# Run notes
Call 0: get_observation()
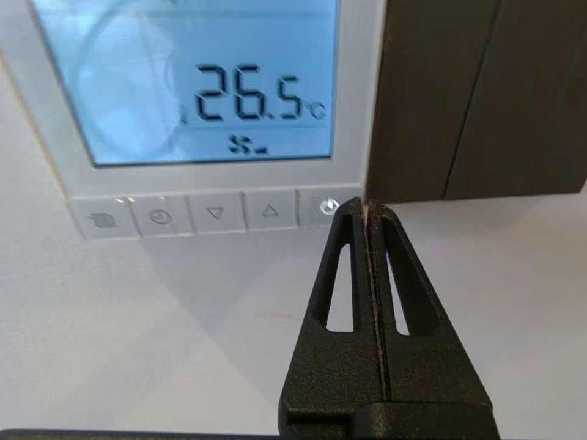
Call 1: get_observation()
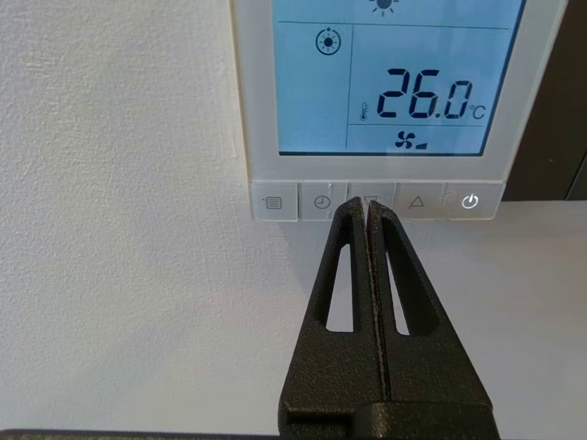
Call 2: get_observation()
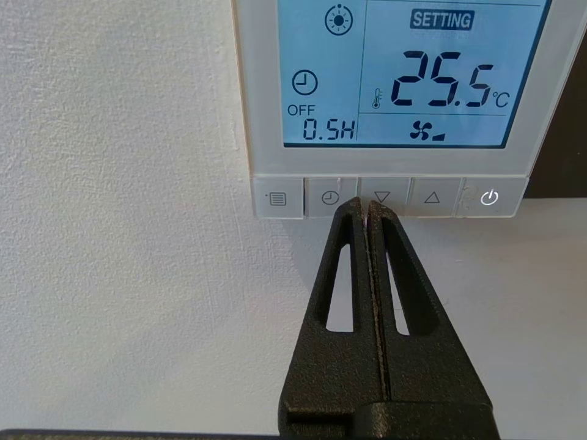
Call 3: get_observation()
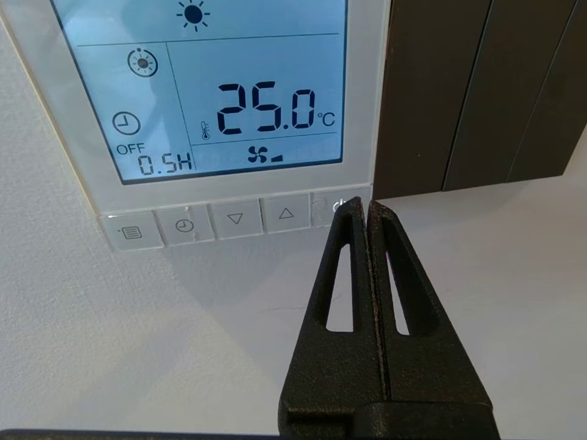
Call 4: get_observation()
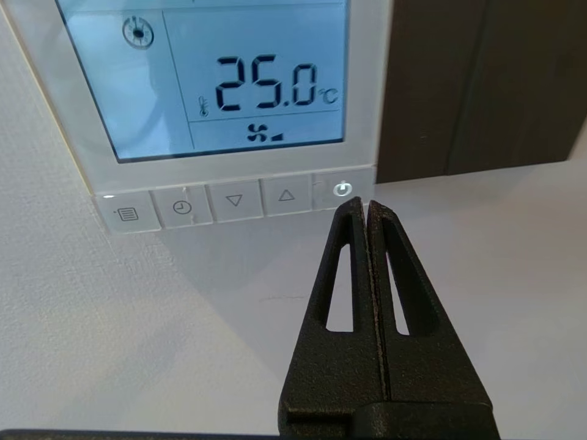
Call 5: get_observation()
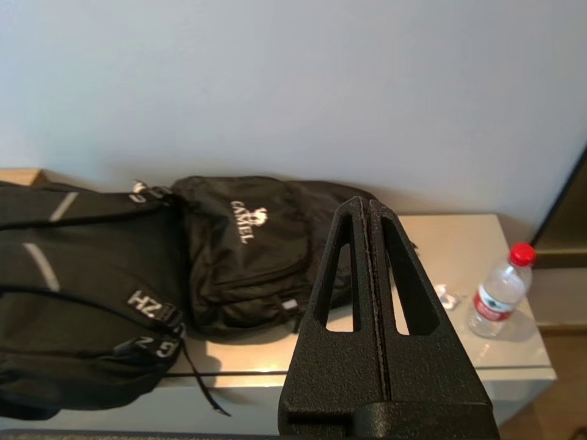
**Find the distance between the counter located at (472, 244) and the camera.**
It's roughly 0.784 m from the lens.

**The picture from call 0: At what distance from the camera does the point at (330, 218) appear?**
Estimated at 0.120 m.

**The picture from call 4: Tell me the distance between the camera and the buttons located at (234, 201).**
Looks like 0.122 m.

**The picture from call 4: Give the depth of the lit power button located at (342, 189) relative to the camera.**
Roughly 0.124 m from the viewpoint.

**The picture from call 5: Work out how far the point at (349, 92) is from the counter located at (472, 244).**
I get 0.402 m.

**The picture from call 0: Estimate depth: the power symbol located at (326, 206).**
0.118 m, roughly.

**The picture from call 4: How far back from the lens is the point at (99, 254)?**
Roughly 0.149 m.

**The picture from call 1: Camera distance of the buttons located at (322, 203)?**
Somewhere near 0.125 m.

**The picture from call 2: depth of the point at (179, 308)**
The depth is 0.169 m.

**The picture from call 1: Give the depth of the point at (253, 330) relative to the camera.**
Close to 0.189 m.

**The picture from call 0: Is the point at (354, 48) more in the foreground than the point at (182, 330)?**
Yes.

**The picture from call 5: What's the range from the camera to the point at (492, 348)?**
The camera is 0.638 m from the point at (492, 348).

